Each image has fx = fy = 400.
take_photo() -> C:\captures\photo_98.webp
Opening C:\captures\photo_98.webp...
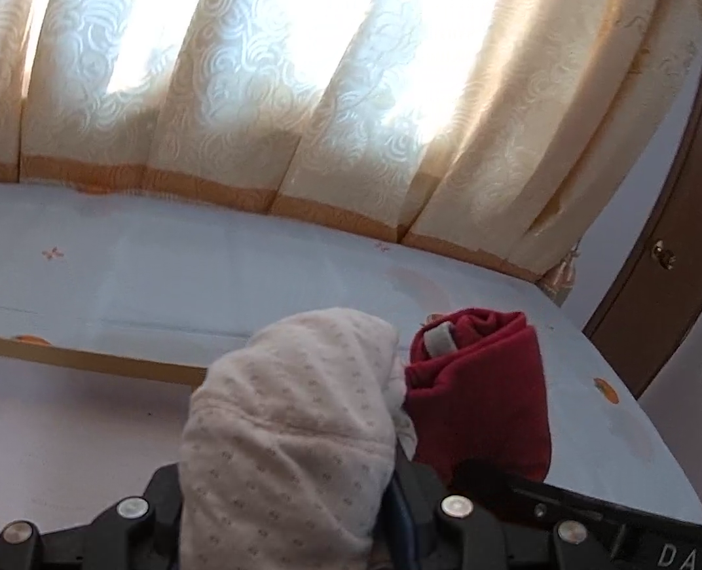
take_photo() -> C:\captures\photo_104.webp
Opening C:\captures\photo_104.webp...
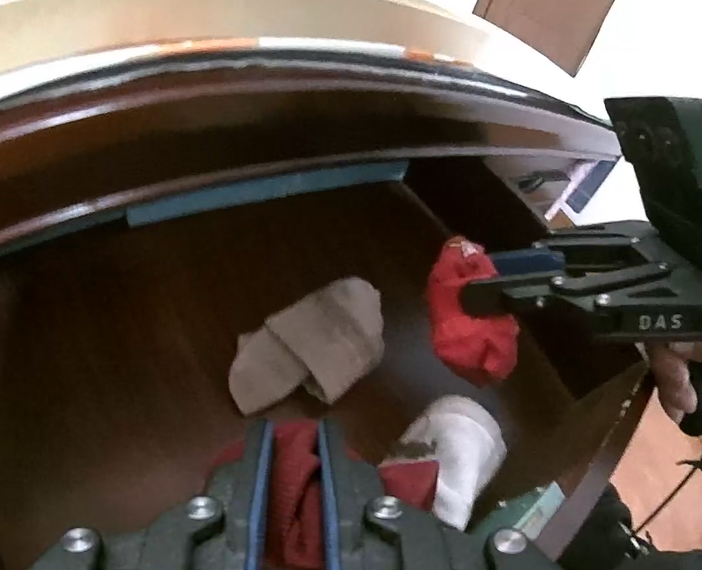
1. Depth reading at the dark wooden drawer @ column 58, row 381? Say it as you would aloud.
sixteen centimetres
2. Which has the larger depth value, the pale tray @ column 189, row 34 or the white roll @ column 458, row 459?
the white roll
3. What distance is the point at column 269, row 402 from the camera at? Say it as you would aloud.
nineteen centimetres
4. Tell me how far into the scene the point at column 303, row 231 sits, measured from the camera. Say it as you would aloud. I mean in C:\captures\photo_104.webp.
twenty-eight centimetres
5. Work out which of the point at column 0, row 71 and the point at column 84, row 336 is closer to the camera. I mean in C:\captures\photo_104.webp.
the point at column 0, row 71
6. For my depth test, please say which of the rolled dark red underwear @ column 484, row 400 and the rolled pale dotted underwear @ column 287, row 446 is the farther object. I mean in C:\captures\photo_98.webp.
the rolled dark red underwear
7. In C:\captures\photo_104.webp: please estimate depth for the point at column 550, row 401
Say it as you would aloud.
twenty-six centimetres
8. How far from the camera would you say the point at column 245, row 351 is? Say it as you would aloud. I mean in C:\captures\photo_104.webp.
twenty centimetres
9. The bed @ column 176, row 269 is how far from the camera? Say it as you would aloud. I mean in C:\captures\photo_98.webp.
twenty-nine centimetres
